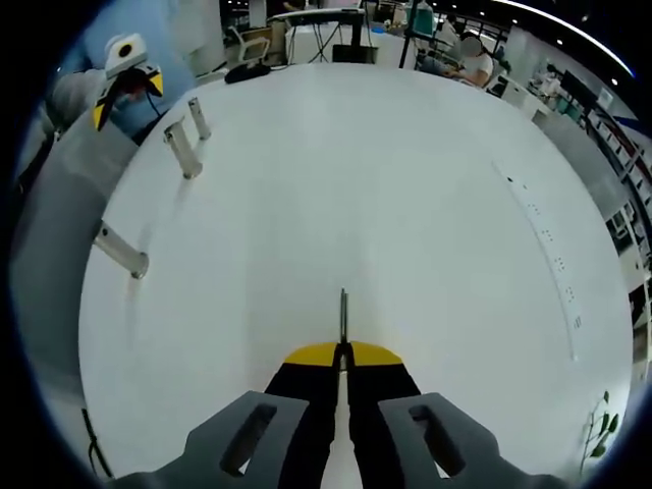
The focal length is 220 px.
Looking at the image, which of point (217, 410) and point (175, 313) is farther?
point (175, 313)

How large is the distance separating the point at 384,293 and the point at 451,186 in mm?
144

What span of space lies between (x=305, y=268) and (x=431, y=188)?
145mm

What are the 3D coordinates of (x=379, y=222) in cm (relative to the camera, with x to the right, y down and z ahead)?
(3.4, -2.0, 17.2)

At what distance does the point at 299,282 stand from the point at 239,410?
10.3 cm

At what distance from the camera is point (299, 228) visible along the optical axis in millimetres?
165

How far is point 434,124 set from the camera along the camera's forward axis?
0.877 feet

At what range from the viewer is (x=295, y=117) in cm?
24.7

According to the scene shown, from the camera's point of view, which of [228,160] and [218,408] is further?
[228,160]

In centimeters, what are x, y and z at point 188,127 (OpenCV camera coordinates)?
(-24.2, -19.5, 24.7)

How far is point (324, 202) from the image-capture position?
7.03 inches

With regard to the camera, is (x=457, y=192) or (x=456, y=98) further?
(x=456, y=98)

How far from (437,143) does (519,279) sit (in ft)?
0.646

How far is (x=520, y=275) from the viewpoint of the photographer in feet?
0.511

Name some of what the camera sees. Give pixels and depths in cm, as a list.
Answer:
- loose cotter pin (343, 315): 13.4 cm

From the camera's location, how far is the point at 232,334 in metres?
0.124

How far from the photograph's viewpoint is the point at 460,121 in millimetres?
292

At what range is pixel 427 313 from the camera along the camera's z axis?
0.455ft
